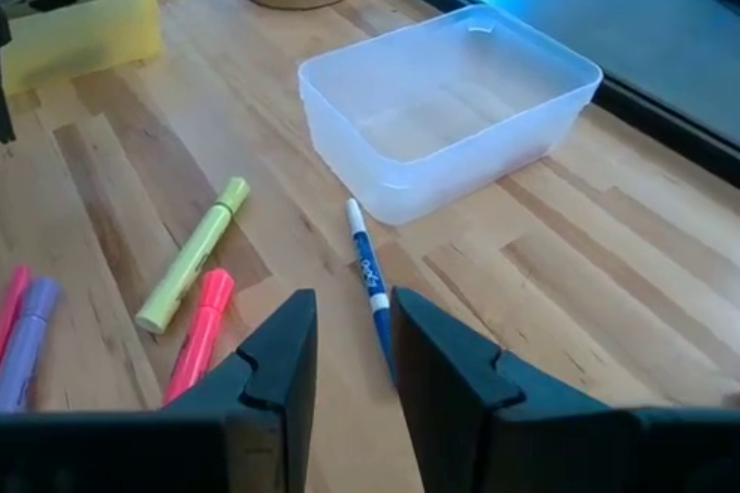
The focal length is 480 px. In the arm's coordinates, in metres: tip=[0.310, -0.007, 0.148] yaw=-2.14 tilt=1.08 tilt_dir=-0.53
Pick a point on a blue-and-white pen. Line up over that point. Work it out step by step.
Blue-and-white pen: pixel (370, 284)
Spot straight below the gripper: (363, 482)
Offset right in the picture ≈ 0.012 m
Offset up in the picture ≈ 0.107 m
Picture right, in the arm's axes = (cos(yaw), sin(yaw)) = (cos(-2.14), sin(-2.14)) = (-0.539, -0.842)
Picture up, in the arm's axes = (-sin(yaw), cos(yaw)) = (0.842, -0.539)
Move = offset right × picture right + offset up × picture up = 0.012 × (-0.539, -0.842) + 0.107 × (0.842, -0.539) = (0.084, -0.068) m
Target = tip + move = (0.310, -0.007) + (0.084, -0.068) = (0.394, -0.075) m
Length of the move = √(0.084² + (-0.068)²) = 0.108 m
Lined up before the move (within 0.02 m)? 0.108 ≥ 0.02, so no
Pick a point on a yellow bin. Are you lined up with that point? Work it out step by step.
Yellow bin: pixel (79, 23)
Spot straight below the gripper: (363, 482)
Offset right in the picture ≈ -0.224 m
Offset up in the picture ≈ 0.353 m
Picture right, in the arm's axes = (cos(yaw), sin(yaw)) = (cos(-2.14), sin(-2.14)) = (-0.539, -0.842)
Picture up, in the arm's axes = (-sin(yaw), cos(yaw)) = (0.842, -0.539)
Move = offset right × picture right + offset up × picture up = -0.224 × (-0.539, -0.842) + 0.353 × (0.842, -0.539) = (0.418, -0.002) m
Target = tip + move = (0.310, -0.007) + (0.418, -0.002) = (0.728, -0.009) m
Length of the move = √(0.418² + (-0.002)²) = 0.418 m
Lined up (within 0.02 m)? 0.418 ≥ 0.02, so no
